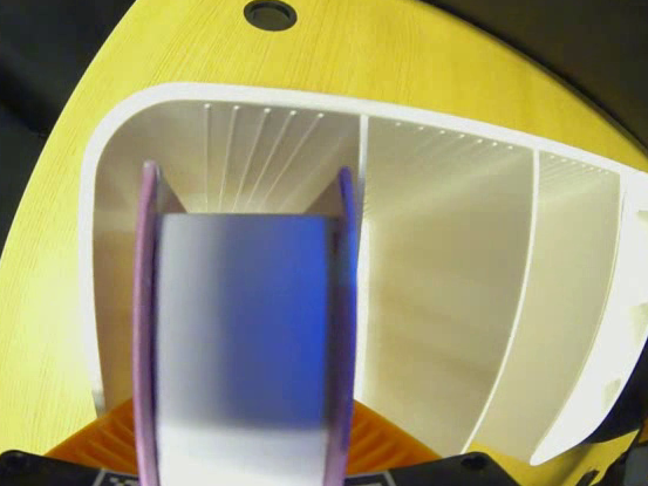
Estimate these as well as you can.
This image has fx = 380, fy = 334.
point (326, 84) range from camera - 30cm.
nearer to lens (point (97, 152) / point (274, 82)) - Point (97, 152).
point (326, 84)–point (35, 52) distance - 37cm.
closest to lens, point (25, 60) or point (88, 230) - Point (88, 230).
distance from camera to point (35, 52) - 30cm.
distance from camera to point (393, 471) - 8cm.
